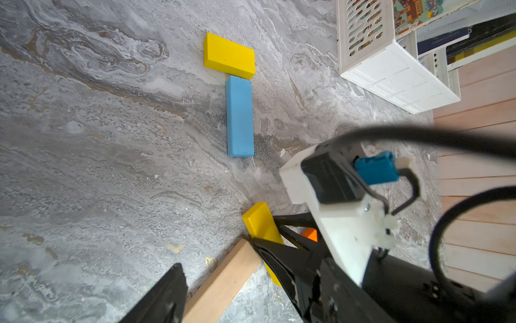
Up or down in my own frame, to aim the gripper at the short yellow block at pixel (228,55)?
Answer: To aim directly at the short yellow block at pixel (228,55), the end effector must shift, in its own frame, up.
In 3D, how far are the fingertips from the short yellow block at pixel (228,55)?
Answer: I'd put it at 20.2cm.
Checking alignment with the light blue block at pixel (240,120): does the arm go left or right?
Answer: For the light blue block at pixel (240,120), it's left.
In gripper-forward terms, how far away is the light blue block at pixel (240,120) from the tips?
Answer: Roughly 14.2cm.
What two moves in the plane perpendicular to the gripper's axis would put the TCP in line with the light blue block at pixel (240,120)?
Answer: To line the gripper up with the light blue block at pixel (240,120) in its own frame, it should move 1.5cm to the left and 3.7cm up.
